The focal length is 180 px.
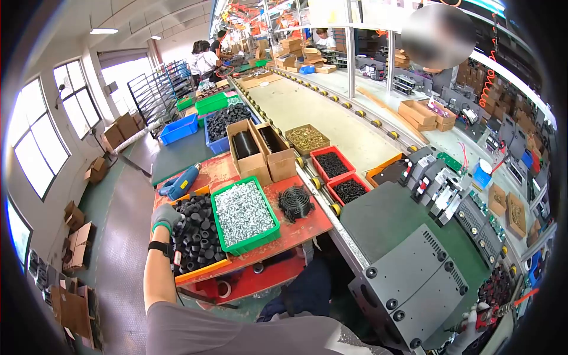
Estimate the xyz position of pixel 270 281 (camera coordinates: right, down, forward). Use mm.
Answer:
(-71, 535, 814)

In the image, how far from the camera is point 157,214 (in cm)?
39.4

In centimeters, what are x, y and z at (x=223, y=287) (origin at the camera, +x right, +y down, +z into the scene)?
(-30.8, 56.5, 76.7)

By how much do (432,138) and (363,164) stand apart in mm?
482

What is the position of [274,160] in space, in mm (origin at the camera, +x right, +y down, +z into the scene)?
(-35, -57, 625)

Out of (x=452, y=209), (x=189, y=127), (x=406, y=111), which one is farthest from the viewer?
(x=189, y=127)

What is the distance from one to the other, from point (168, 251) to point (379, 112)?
3.980ft

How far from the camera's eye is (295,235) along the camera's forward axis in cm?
52.5

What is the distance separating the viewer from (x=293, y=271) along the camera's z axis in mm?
843

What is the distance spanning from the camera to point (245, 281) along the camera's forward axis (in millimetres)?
810

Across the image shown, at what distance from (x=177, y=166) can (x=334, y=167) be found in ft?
2.77

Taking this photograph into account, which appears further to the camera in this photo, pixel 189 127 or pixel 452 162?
pixel 189 127

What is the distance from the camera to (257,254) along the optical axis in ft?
1.66

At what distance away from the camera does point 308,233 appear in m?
0.53

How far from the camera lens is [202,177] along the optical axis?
79.9 cm

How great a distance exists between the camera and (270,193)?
26.23 inches

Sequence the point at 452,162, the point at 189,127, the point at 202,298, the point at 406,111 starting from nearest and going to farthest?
the point at 452,162, the point at 202,298, the point at 406,111, the point at 189,127

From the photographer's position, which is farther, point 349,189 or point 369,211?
point 349,189

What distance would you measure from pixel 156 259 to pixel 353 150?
0.92m

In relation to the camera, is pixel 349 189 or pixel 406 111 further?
pixel 406 111

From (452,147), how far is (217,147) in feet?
4.20

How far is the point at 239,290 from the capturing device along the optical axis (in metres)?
0.79

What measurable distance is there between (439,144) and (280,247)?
0.95 m
